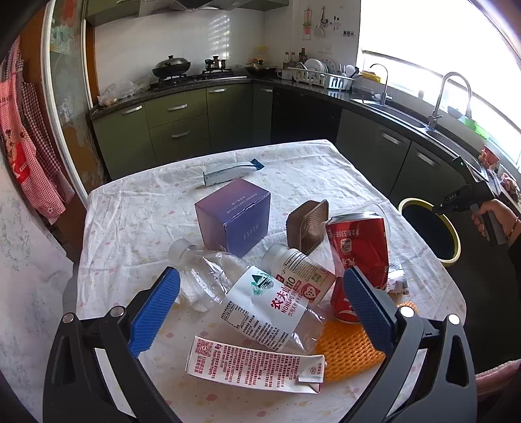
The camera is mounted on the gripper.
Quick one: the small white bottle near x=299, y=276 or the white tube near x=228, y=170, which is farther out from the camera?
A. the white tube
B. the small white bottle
A
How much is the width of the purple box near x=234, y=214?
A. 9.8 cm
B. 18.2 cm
A
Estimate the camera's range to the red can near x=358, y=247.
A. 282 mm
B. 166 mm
B
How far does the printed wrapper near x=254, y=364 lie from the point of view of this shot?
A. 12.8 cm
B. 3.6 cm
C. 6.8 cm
A
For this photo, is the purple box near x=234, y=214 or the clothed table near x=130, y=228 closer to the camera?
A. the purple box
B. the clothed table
A
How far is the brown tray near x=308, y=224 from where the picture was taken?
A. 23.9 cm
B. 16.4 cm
A
